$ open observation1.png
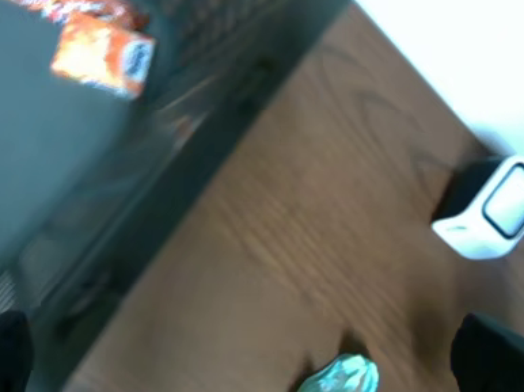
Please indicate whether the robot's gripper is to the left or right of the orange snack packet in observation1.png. right
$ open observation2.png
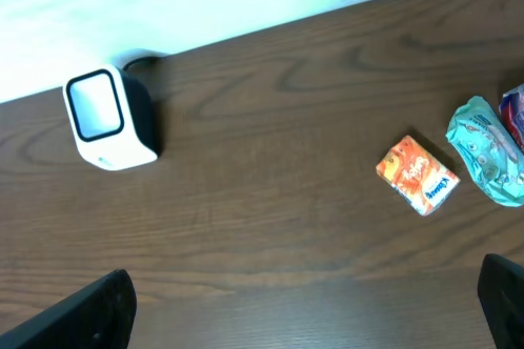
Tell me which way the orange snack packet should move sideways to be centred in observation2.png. left
